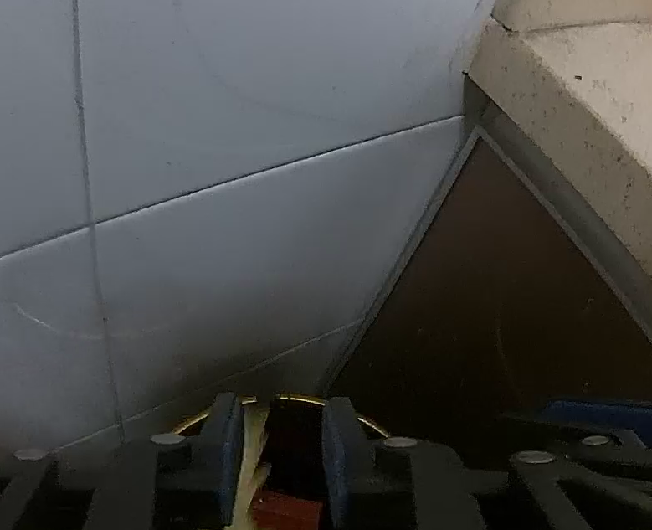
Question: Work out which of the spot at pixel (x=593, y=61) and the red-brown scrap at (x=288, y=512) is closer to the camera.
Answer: spot at pixel (x=593, y=61)

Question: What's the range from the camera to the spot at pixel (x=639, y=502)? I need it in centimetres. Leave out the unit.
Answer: 7.7

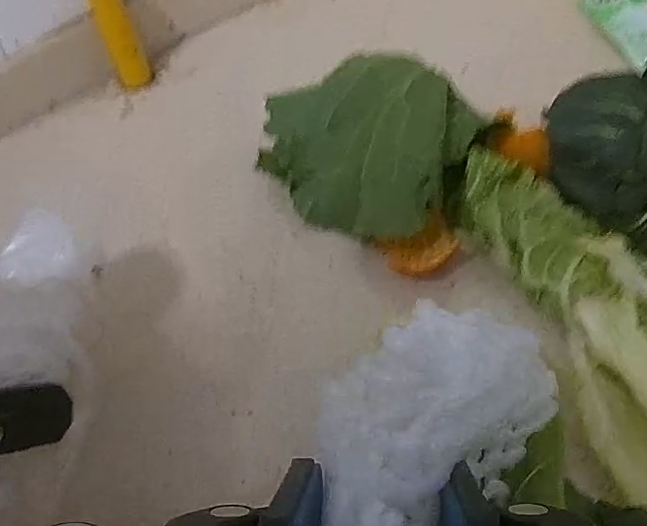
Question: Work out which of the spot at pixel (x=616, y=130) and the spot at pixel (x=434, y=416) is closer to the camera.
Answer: spot at pixel (x=434, y=416)

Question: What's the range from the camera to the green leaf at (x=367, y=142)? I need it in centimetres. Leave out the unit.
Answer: 28.4

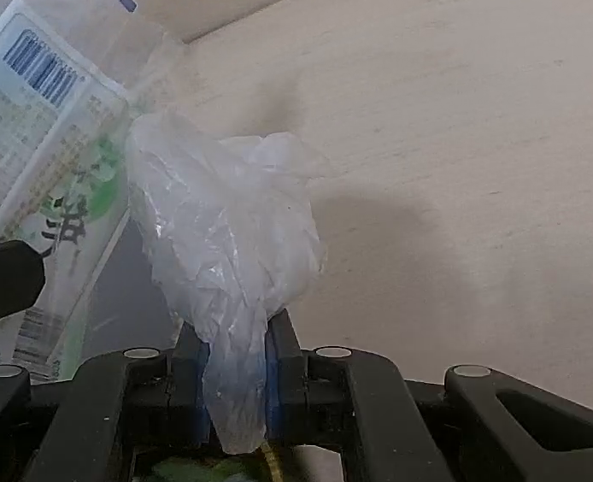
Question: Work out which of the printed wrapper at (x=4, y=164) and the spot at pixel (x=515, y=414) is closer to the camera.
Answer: spot at pixel (x=515, y=414)

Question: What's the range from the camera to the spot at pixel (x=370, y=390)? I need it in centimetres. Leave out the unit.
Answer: 8.7

